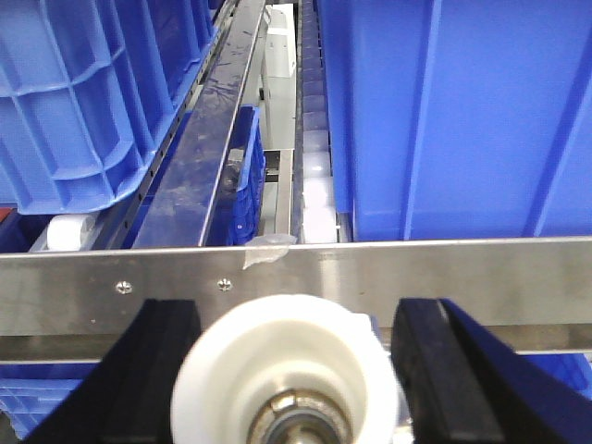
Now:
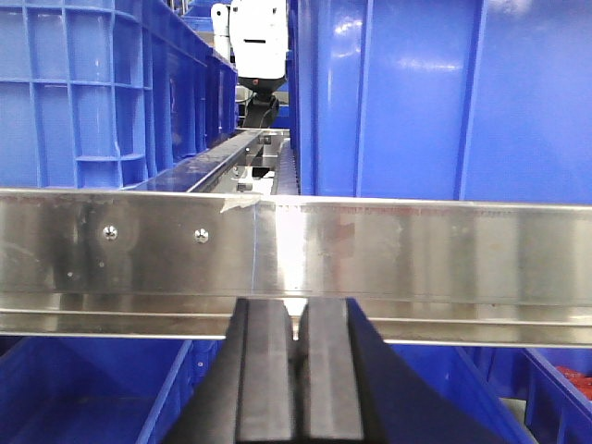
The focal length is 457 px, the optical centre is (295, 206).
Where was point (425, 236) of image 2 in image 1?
[482, 274]
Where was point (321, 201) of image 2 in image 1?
[361, 246]
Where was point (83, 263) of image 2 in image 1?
[103, 312]
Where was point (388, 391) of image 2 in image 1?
on the gripper
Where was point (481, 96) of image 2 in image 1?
[584, 116]
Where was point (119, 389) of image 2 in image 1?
hidden
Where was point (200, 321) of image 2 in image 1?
hidden
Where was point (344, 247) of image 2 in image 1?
[386, 287]
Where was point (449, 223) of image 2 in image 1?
[513, 261]
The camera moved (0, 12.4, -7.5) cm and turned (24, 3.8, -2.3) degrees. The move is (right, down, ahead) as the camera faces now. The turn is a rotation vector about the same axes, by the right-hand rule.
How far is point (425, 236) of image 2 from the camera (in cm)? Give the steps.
Match in image 1: (482, 274)
Lens distortion: small
With the camera's turn undone = (482, 274) rotated by (-24, -3.8, 2.3) degrees = (468, 500)
Shift in y = 500 - 236 = 264 px
Pixels from centre = 500 - 206 = 294 px
Depth = (focal length × move down - pixels from centre × move ahead) / shift = (457 × 12.4 - 294 × (-7.5)) / 264 = (5666.8 - (-2205)) / 264 = 7871.8 / 264 = 29.8 cm
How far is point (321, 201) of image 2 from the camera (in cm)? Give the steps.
Match in image 1: (361, 246)
Lens distortion: small
With the camera's turn undone = (361, 246) rotated by (-24, -3.8, 2.3) degrees = (331, 461)
Shift in y = 461 - 201 = 260 px
Pixels from centre = 461 - 206 = 255 px
Depth = (focal length × move down - pixels from centre × move ahead) / shift = (457 × 12.4 - 255 × (-7.5)) / 260 = (5666.8 - (-1912.5)) / 260 = 7579.3 / 260 = 29.2 cm
